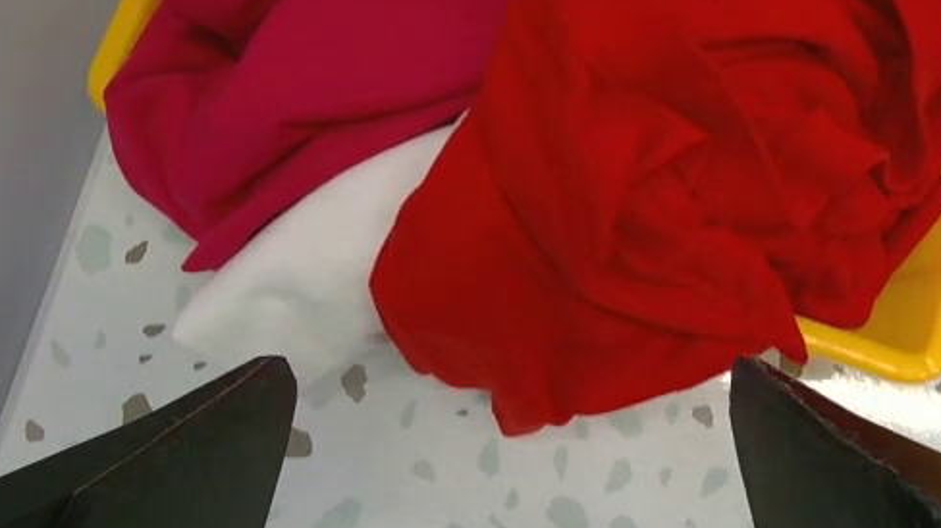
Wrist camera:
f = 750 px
**gripper right or left of the red cloth located at (695, 162)?**
Left

**Is 18 centimetres forward too far, in the sense that the gripper's fingertips would go past the red cloth located at (695, 162)?**
Yes

